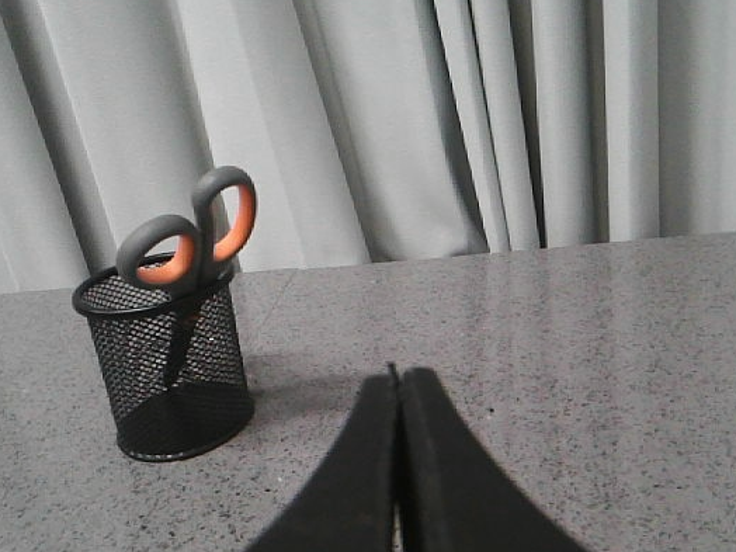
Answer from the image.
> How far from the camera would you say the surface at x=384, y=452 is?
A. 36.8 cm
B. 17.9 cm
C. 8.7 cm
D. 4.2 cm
C
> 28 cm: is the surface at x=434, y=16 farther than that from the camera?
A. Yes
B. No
A
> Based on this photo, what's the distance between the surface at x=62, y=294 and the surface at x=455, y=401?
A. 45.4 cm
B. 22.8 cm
A
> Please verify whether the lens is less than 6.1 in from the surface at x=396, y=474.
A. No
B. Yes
B
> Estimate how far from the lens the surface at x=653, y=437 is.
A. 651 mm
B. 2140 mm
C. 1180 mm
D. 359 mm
D
